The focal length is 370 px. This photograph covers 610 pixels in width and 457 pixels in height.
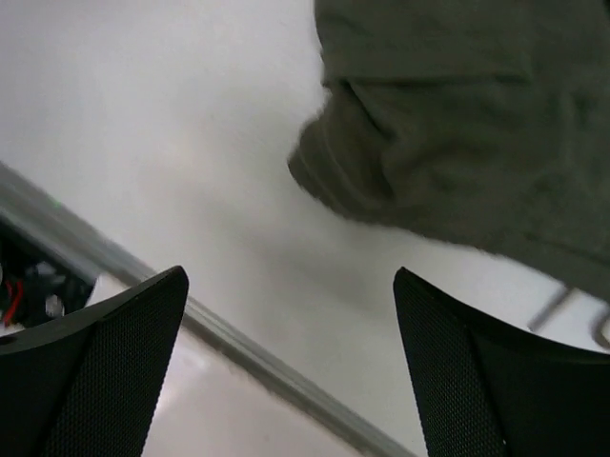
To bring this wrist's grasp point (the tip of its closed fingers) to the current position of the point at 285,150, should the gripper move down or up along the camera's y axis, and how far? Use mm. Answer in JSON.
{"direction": "up", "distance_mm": 64}

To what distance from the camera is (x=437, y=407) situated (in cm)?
10.2

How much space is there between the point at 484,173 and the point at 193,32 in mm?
170

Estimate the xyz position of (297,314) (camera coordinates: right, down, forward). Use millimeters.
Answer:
(-6, 57, 262)

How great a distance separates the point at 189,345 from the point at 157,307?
0.189m

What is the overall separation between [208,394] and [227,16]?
27.5cm

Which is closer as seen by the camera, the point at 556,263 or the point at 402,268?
the point at 402,268

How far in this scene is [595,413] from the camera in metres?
0.051

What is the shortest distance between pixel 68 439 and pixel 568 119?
21.8 centimetres

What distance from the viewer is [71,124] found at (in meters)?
0.240

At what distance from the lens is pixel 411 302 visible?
12.7cm

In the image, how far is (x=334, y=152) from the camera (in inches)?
7.77

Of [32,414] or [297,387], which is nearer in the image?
[32,414]

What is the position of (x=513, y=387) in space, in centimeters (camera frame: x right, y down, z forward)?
(3.6, 2.7, 6.5)

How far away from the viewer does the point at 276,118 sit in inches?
8.23

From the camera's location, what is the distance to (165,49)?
207 mm

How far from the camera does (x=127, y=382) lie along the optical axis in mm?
100

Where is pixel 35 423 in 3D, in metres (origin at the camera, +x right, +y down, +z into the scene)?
(-0.049, 0.034, 0.067)

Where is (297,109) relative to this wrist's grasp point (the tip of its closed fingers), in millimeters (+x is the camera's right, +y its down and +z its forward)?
(2, -85, 55)

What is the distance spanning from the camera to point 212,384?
0.991 feet

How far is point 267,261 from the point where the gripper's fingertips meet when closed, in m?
0.101

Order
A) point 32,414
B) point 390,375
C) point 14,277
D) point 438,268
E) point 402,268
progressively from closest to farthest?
point 32,414 < point 402,268 < point 438,268 < point 390,375 < point 14,277

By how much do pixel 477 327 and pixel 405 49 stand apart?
14.2 centimetres

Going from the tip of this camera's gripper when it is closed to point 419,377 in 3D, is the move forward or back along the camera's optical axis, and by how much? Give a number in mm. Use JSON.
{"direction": "back", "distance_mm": 32}

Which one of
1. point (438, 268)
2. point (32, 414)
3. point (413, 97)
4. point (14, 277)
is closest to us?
point (32, 414)

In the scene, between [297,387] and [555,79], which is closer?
[555,79]

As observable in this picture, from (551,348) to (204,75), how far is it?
20.4cm
